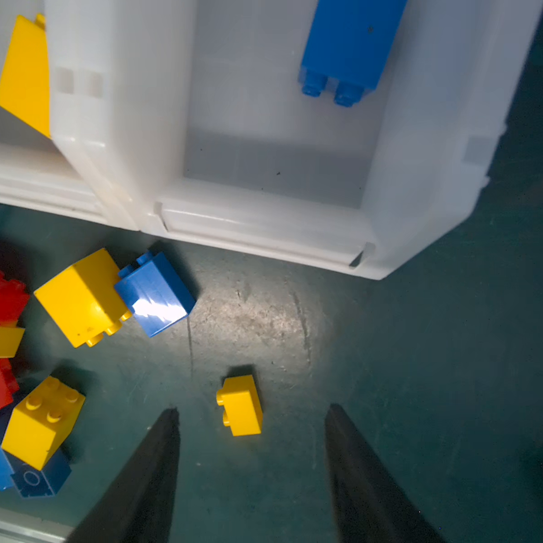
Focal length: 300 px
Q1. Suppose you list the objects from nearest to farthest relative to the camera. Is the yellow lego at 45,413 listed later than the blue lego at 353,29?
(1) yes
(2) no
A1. 1

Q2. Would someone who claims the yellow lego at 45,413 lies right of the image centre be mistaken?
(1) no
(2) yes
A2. 2

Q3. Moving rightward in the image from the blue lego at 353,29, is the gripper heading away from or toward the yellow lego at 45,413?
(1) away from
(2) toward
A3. 1

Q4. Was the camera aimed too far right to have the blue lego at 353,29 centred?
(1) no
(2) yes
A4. 1

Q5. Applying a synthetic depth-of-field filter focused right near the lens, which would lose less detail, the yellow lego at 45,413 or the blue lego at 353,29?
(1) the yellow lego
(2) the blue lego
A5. 2

